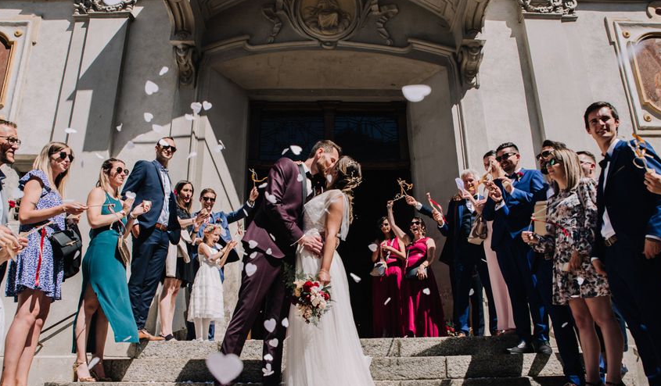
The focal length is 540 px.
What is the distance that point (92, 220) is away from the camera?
15.5ft

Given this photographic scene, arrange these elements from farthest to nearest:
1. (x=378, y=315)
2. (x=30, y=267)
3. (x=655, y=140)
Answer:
(x=655, y=140)
(x=378, y=315)
(x=30, y=267)

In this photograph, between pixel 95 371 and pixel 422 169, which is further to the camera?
pixel 422 169

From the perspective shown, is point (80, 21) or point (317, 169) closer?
point (317, 169)

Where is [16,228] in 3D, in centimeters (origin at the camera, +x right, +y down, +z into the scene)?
(-464, 52, 800)

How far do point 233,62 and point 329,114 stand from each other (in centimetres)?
206

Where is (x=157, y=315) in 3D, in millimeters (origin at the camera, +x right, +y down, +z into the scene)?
(-2340, 1656, 7342)

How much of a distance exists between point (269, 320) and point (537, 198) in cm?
284

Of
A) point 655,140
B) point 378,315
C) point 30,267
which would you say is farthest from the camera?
point 655,140

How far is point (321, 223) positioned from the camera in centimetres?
425

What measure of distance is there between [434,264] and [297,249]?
5066 millimetres

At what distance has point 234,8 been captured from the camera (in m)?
9.88

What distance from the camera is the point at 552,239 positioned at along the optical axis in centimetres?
453

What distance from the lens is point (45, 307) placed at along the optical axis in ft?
14.5

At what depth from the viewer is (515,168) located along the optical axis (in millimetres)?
5743

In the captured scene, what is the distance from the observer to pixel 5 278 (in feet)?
24.4

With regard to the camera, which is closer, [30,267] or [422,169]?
[30,267]

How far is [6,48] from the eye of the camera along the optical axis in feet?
30.7

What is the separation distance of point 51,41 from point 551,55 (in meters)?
8.65

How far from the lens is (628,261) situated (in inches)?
139

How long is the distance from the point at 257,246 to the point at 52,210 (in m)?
1.63

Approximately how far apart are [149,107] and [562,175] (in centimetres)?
676

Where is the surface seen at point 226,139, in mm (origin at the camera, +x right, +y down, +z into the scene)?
(-1840, -949, 9543)
